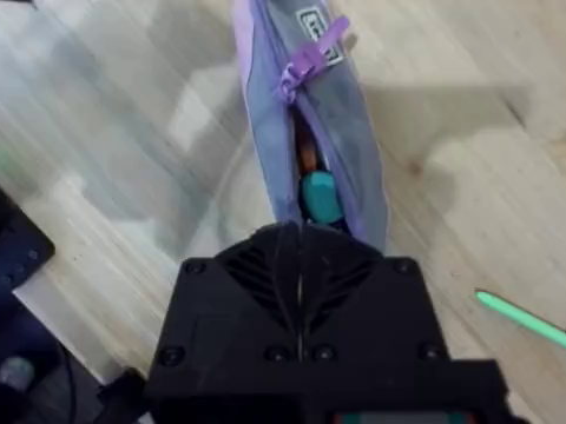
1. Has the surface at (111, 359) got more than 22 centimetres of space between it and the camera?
Yes.
